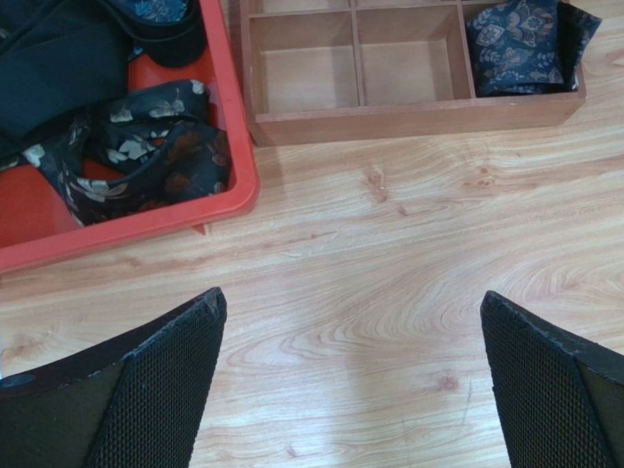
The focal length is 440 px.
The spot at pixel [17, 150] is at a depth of 381 millimetres.
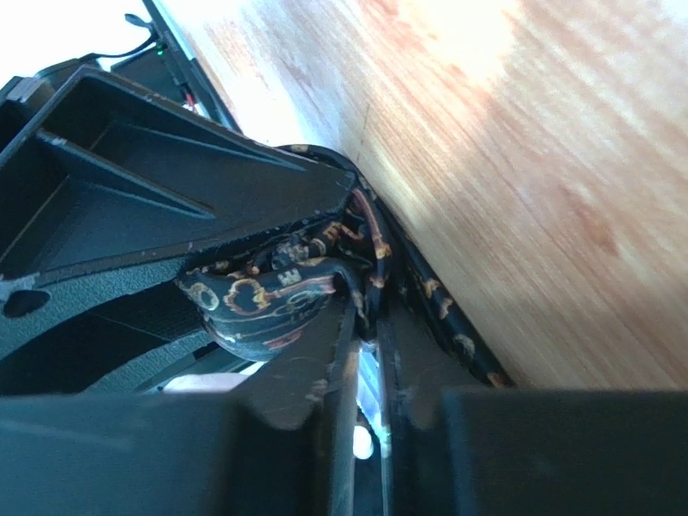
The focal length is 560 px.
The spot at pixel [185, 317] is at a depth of 167 millimetres.
